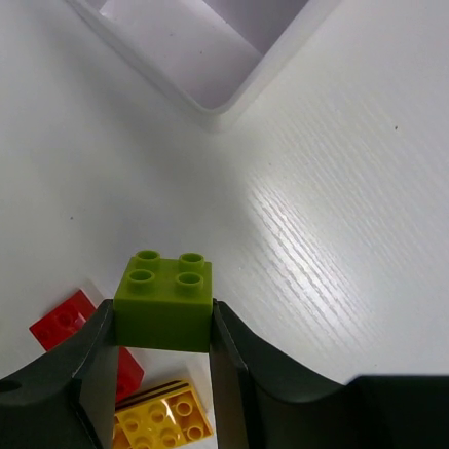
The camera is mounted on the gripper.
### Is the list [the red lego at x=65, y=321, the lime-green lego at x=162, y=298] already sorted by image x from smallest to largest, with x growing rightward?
yes

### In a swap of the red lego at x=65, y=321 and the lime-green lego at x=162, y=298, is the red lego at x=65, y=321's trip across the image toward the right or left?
right

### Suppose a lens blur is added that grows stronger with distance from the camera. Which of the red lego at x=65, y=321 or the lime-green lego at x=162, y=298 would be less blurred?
the lime-green lego

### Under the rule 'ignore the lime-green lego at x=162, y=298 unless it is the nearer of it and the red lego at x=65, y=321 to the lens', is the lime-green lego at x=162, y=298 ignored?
no

